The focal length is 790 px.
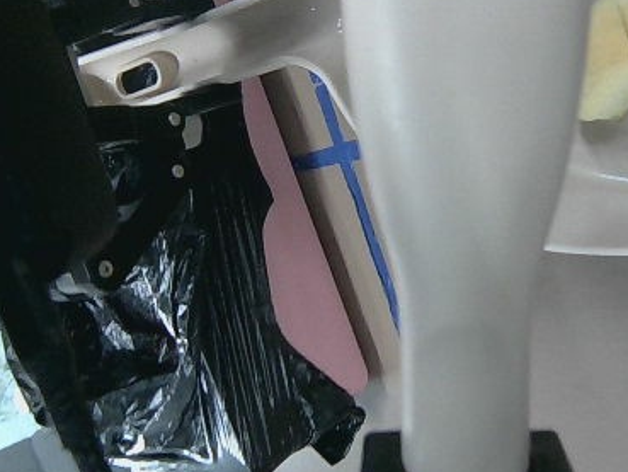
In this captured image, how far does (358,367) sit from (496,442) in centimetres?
34.1

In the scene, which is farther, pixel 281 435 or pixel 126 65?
pixel 281 435

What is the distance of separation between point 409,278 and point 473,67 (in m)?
0.04

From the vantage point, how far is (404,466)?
142 mm

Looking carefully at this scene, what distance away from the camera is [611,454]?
14.56 inches

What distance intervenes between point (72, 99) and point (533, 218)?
141mm

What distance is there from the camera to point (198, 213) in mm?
407

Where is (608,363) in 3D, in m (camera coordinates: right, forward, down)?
(0.134, 0.351, 0.059)

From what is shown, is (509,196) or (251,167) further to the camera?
(251,167)

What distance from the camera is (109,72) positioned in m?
0.31

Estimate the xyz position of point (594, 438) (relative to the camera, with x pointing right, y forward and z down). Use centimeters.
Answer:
(13.6, 37.4, 9.9)

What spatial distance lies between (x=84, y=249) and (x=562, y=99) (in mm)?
146

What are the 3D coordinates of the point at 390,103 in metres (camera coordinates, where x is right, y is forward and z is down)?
(0.012, 0.127, -0.022)

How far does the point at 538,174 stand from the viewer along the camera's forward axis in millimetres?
124

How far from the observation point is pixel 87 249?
0.741 feet

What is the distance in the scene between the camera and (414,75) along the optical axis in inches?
4.85

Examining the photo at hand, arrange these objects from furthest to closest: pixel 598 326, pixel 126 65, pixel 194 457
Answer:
pixel 194 457 > pixel 598 326 > pixel 126 65

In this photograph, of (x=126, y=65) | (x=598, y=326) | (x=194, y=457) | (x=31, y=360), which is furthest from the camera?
(x=194, y=457)

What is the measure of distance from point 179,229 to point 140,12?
0.15 metres

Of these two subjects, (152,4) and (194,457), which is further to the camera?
(194,457)

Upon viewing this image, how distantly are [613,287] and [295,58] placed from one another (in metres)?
0.17

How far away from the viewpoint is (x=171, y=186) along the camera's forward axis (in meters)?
0.29

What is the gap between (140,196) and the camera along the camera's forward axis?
284 millimetres
